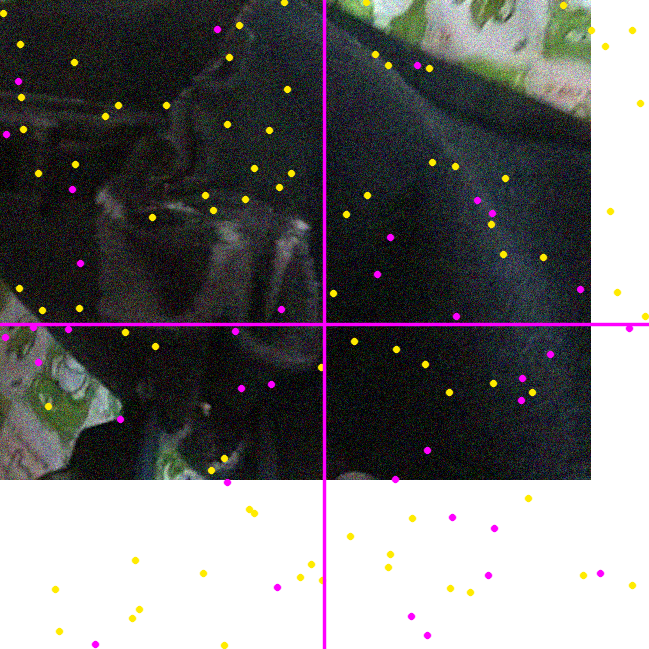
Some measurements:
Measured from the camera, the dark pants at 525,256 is 11.9 cm away.
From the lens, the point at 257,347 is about 9.3 cm away.
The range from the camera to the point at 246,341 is 9.3 cm.
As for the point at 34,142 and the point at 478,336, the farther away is the point at 478,336.
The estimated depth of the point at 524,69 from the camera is 16.3 cm.
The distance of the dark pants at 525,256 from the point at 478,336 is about 2.2 cm.
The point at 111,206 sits 9.5 cm from the camera.
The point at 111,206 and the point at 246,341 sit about 3.4 cm from each other.
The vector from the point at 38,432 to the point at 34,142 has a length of 16.3 cm.
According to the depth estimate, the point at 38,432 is 20.5 cm from the camera.
